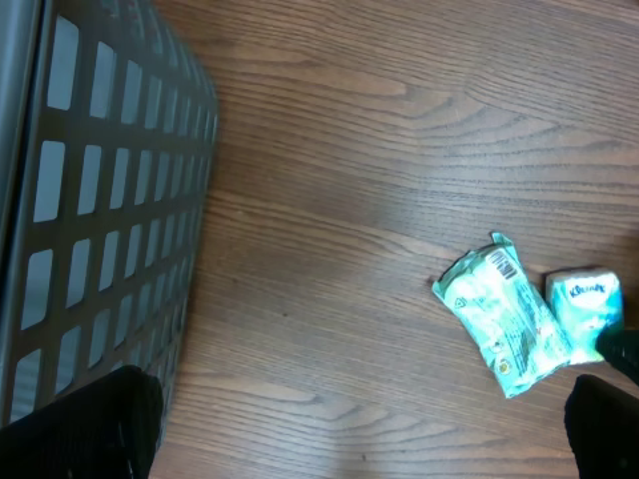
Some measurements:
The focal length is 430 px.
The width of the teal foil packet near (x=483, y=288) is 6.5 cm.
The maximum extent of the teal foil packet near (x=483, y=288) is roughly 11.6 cm.
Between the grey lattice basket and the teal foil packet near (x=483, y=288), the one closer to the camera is the grey lattice basket.
